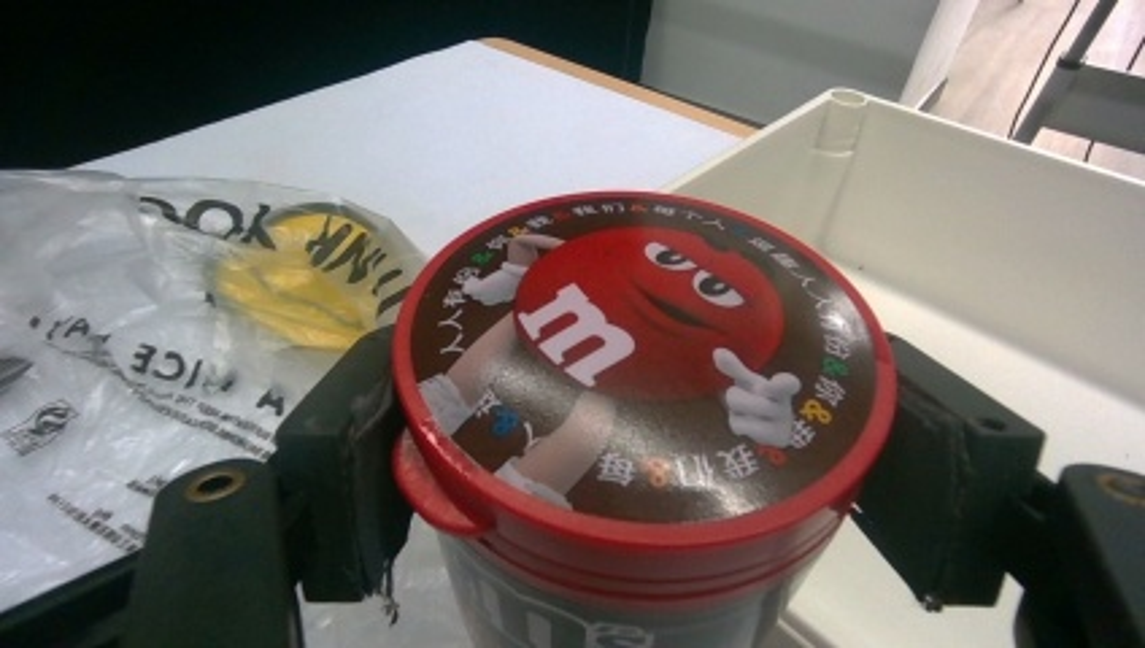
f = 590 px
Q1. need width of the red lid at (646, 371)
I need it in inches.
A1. 2.1 inches

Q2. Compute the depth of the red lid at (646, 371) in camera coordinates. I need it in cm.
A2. 5.9 centimeters

